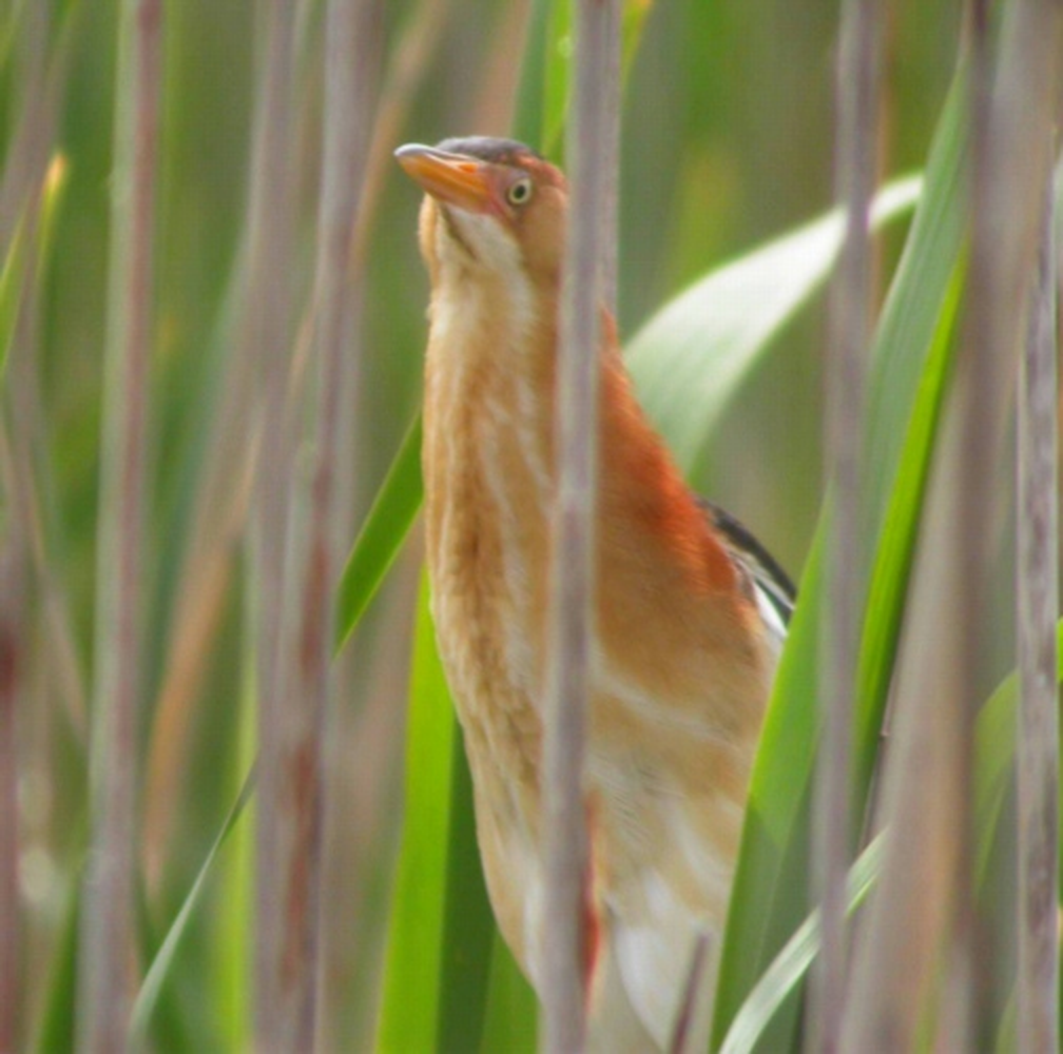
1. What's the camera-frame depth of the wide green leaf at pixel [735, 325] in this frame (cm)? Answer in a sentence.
The estimated depth of the wide green leaf at pixel [735, 325] from the camera is 96.0 cm.
